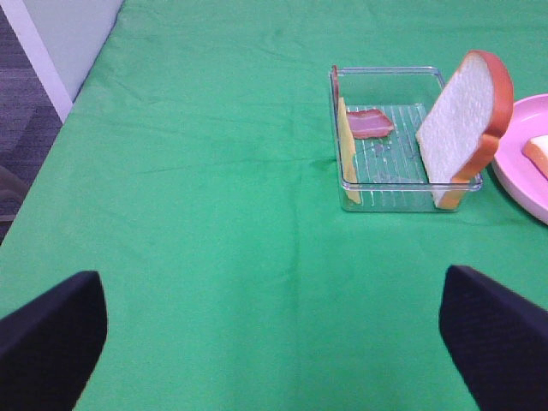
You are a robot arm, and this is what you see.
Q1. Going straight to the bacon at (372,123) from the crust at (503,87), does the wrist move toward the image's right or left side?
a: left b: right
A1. a

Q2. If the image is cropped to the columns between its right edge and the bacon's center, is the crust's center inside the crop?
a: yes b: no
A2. a

